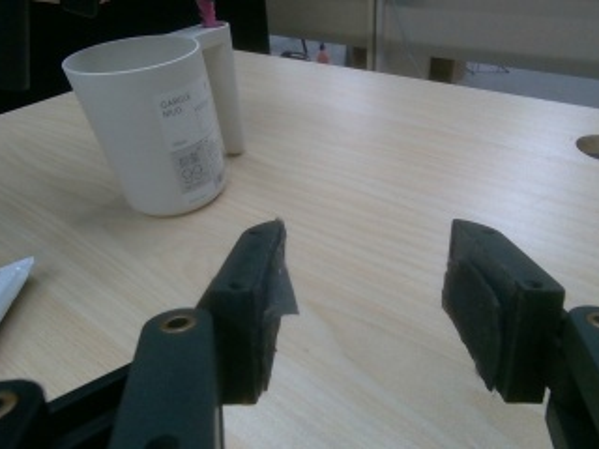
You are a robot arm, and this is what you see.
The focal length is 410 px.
> Quick sanity check: the spot at pixel (276, 232) more than 5 centimeters out from the camera? Return JSON.
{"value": true}
> Say the depth of the spot at pixel (261, 111). Measure in cm. Return JSON.
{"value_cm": 41.1}
> From the camera, how far is the spot at pixel (365, 296) in cm? Return JSON.
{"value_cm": 20.7}
> camera to the spot at pixel (66, 126) longer than camera to the spot at pixel (418, 410)? Return JSON.
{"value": true}
> Which object, the spot at pixel (49, 384) or the spot at pixel (362, 184), has more distance to the camera? Return JSON.
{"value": "spot at pixel (362, 184)"}
